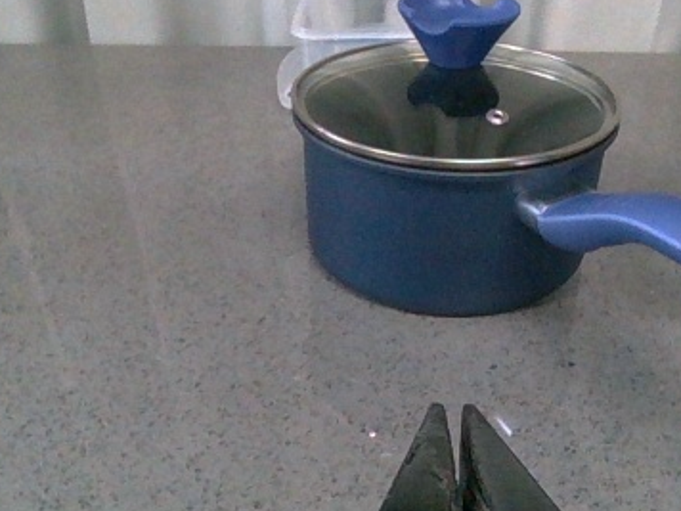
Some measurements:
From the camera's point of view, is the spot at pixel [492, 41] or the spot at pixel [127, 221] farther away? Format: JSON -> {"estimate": "spot at pixel [127, 221]"}
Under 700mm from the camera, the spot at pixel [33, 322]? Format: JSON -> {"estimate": true}
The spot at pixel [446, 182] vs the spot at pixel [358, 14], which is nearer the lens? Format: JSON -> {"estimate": "spot at pixel [446, 182]"}
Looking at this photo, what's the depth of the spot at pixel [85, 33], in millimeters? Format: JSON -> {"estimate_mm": 819}
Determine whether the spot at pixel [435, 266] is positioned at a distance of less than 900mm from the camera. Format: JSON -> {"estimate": true}
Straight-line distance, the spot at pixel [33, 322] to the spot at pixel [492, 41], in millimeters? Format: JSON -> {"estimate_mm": 273}
